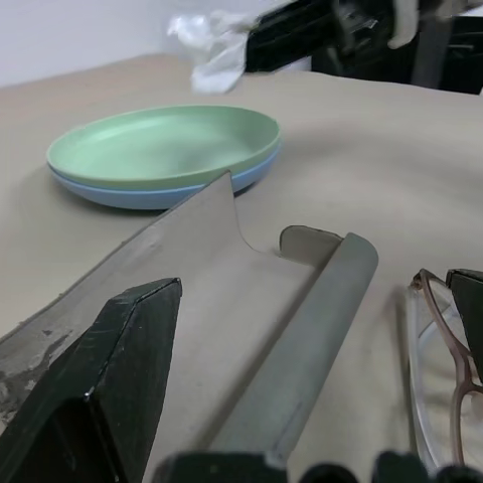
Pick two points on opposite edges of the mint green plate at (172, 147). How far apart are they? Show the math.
True size ≈ 18.5 cm
Opposite edges: (47, 157), (278, 139)
Apparent size = √((278 - 47)² + (157 - 139)²) = 232 px
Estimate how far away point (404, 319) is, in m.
0.20
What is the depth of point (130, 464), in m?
0.07
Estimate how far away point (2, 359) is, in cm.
12.1
